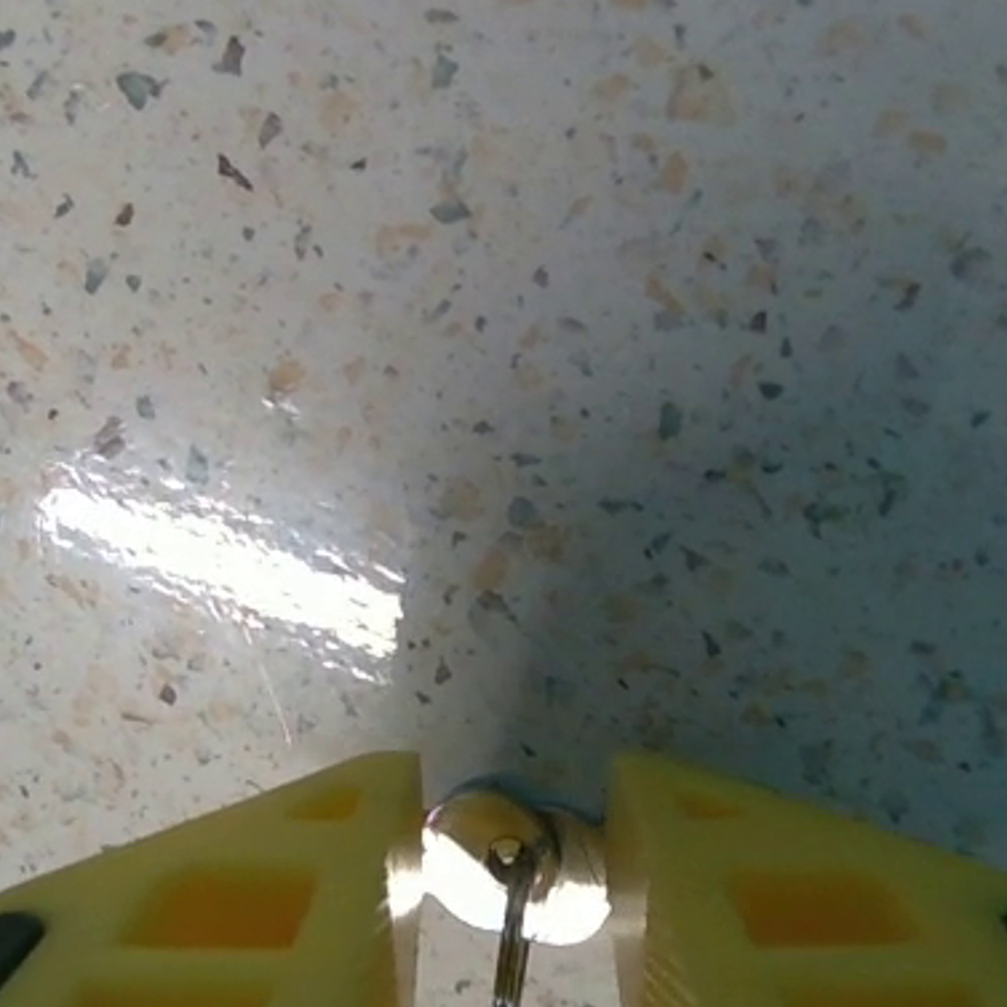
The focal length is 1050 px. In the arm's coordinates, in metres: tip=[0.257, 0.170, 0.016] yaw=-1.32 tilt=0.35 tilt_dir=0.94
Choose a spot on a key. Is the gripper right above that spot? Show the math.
Key: pixel (516, 880)
Where the gripper would land: (532, 756)
Error right in the image ~ -0.001 m
Error up in the image ~ -0.010 m
Image right, in the arm's axes = (cos(yaw), sin(yaw)) = (cos(-1.32), sin(-1.32)) = (0.248, -0.969)
Image up, in the arm's axes = (-sin(yaw), cos(yaw)) = (0.969, 0.248)
Move = error right * image right + error up * image up = -0.001 * (0.248, -0.969) + (-0.010) * (0.969, 0.248) = (-0.010, -0.002) m
Target = tip + move = (0.257, 0.170) + (-0.010, -0.002) = (0.247, 0.168) m
Length of the move = sqrt((-0.010)**2 + (-0.002)**2) = 0.010 m
Lined up (within 0.02 m)? 0.010 < 0.02, so yes
